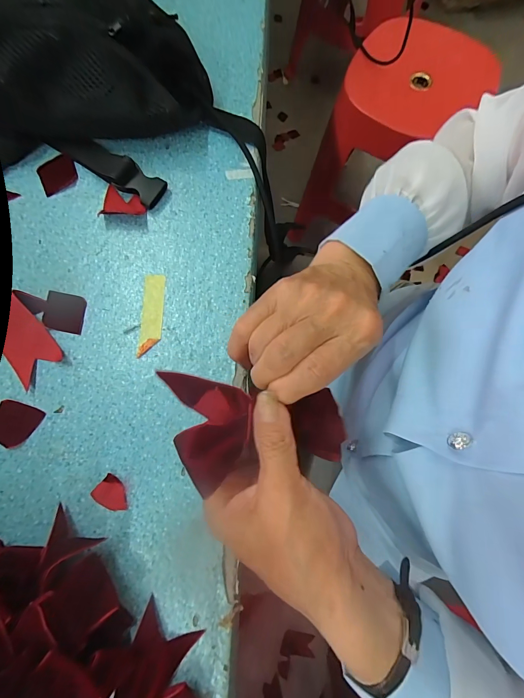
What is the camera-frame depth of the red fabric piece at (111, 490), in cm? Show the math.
Edges: (99, 483), (127, 509)
Actual size across the line of sight ~ 2.9 cm
Size in pixels = sqrt((127 - 99)**2 + (509 - 483)**2) = 38 px
Focal length ~ 330 px
Depth = focal length * actual size / size in pixels = 330 * 2.9 / 38 = 25.2 cm
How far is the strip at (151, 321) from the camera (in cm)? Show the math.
Edges: (154, 274), (145, 353)
Actual size across the line of sight ~ 6.8 cm
Size in pixels = sqrt((154 - 145)**2 + (353 - 274)**2) = 80 px
Depth = focal length * actual size / size in pixels = 330 * 6.8 / 80 = 28.1 cm
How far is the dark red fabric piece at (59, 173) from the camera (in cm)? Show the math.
Edges: (40, 182), (75, 167)
Actual size across the line of sight ~ 3.5 cm
Size in pixels = sqrt((75 - 40)**2 + (182 - 167)**2) = 38 px
Depth = focal length * actual size / size in pixels = 330 * 3.5 / 38 = 30.4 cm
